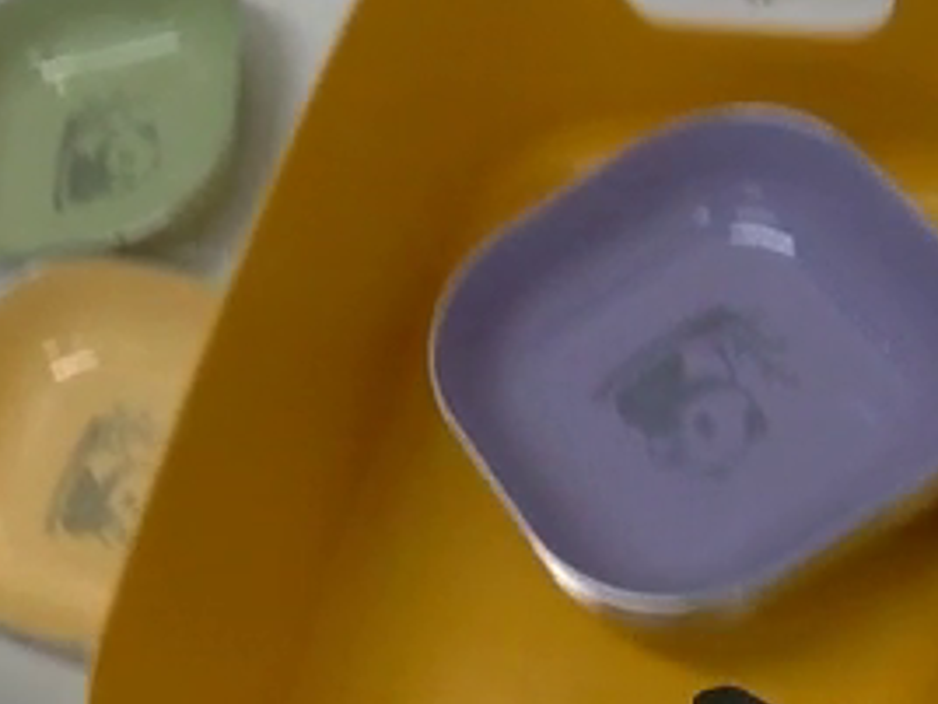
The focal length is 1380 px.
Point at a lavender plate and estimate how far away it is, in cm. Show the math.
Position in the image: (722, 355)
Edges: (510, 506), (926, 221)
Size in the image = √((926 - 510)² + (506 - 221)²) = 504 px
Real size ≈ 13.9 cm
Depth = focal length · real size / size in the image = 1380 · 13.9 / 504 = 38.1 cm
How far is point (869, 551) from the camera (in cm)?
41.0
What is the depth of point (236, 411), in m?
0.40
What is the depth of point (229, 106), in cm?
54.3
